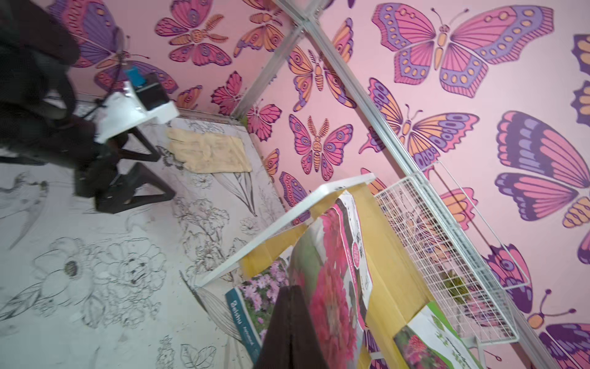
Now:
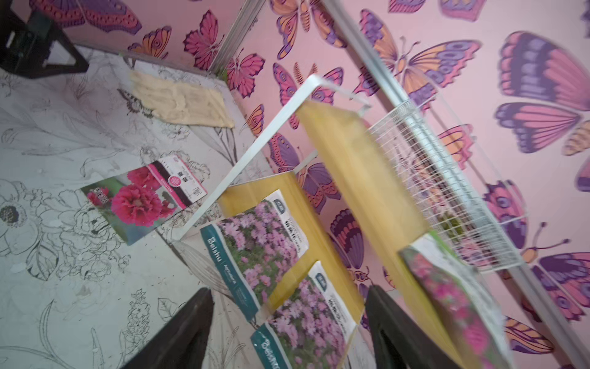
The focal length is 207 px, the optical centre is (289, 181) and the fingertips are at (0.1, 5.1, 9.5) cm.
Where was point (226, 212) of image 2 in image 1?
[246, 272]
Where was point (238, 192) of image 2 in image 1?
[256, 252]
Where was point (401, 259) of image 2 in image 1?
[395, 345]
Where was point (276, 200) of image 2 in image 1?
[289, 258]
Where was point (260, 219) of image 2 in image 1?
[275, 278]
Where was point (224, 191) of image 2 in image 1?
[245, 255]
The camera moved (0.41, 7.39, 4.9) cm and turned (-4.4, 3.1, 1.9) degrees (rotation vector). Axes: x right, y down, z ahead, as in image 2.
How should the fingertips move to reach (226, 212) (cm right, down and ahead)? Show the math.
In image 1: (246, 272)
Lens distortion: small, but non-square pixels can throw off triangulation
Estimated depth ≈ 29.3 cm
Right of the camera ≈ -8.9 cm
Down from the camera ≈ 4.0 cm
From the fingertips = (right, down, depth) - fingertips = (-8.9, 4.0, 29.3) - (0.1, 5.1, 9.5) = (-9.0, -1.1, 19.8) cm
Between the fingers? no
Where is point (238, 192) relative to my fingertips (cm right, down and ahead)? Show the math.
In image 1: (256, 252)
Lens distortion: small, but non-square pixels can throw off triangulation
Estimated depth ≈ 32.2 cm
Right of the camera = (x - centre x) · depth / focal length = (238 - 289) · 32.2 / 207 = -7.9 cm
Down from the camera = (y - centre y) · depth / focal length = (192 - 181) · 32.2 / 207 = 1.7 cm
From the fingertips = (right, down, depth) - fingertips = (-7.9, 1.7, 32.2) - (0.1, 5.1, 9.5) = (-8.0, -3.4, 22.7) cm
Between the fingers? no
